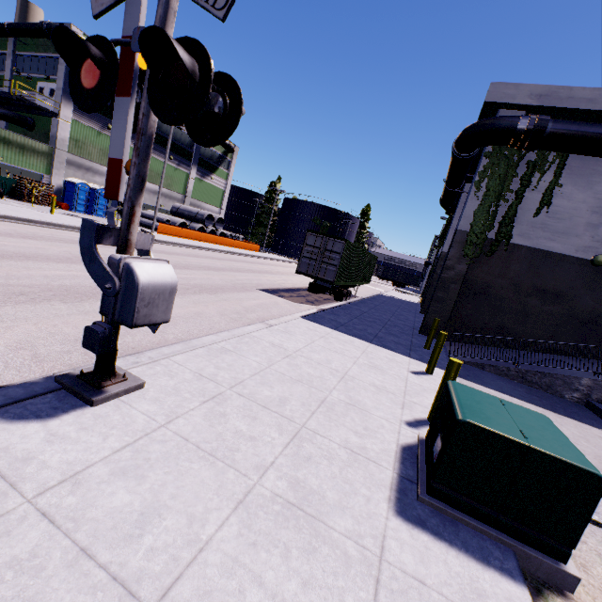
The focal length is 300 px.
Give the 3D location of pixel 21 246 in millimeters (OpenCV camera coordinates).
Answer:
(-9813, -1897, 10555)

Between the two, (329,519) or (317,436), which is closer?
(329,519)

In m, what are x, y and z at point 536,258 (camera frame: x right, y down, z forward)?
(9.88, -1.80, 12.62)

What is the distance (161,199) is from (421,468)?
139ft

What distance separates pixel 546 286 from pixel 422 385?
9.52 m

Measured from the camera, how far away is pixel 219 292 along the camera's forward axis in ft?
40.2

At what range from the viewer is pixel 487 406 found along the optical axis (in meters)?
3.67

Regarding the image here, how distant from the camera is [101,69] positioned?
3029mm

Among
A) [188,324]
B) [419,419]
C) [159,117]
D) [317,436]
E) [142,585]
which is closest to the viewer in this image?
[142,585]

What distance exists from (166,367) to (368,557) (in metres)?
3.59

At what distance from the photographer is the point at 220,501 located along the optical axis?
8.69ft

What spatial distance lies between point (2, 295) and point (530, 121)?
54.7 ft

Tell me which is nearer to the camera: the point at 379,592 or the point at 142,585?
the point at 142,585

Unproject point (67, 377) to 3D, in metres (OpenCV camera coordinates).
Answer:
(-2.79, 0.91, 3.59)

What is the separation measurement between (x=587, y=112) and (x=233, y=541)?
54.9 feet

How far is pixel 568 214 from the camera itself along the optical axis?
12.2 metres

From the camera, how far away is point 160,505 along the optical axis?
2.46 meters

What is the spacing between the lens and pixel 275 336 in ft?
25.2

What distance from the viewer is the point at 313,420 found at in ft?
14.2

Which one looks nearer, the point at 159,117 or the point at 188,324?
the point at 159,117

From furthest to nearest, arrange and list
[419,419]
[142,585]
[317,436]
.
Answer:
[419,419] > [317,436] > [142,585]

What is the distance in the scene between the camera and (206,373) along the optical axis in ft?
15.8

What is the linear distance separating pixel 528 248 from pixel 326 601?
584 inches
